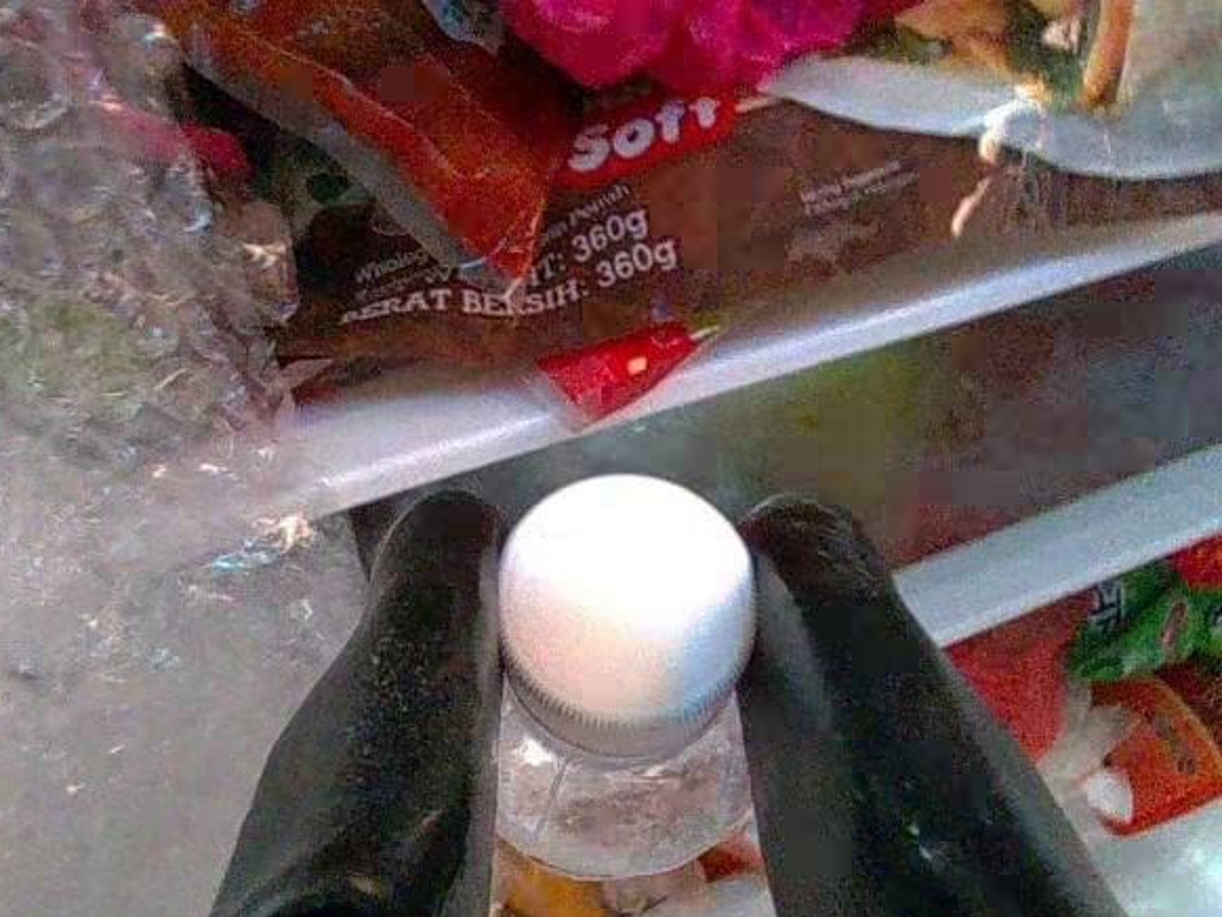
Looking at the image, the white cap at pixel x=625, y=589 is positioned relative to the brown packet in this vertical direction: down.
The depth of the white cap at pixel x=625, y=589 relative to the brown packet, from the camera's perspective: closer.
